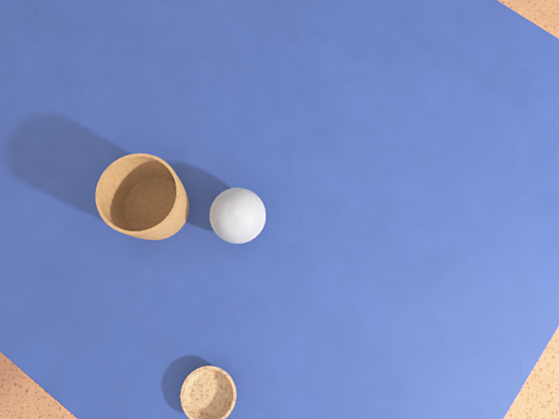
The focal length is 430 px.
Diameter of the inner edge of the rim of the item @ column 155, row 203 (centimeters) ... 8.5 cm
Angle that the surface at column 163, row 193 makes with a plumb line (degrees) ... 90°
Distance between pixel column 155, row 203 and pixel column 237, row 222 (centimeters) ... 12.6 cm
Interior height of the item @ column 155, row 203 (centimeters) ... 7.2 cm
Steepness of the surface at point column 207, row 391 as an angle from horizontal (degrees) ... 0°
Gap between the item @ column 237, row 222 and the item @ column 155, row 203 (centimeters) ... 2.9 cm
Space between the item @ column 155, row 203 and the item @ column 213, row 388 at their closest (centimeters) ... 15.8 cm
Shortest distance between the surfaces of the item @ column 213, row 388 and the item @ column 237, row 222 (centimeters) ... 14.3 cm
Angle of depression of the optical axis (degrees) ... 78°
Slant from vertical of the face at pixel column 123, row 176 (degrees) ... 3°
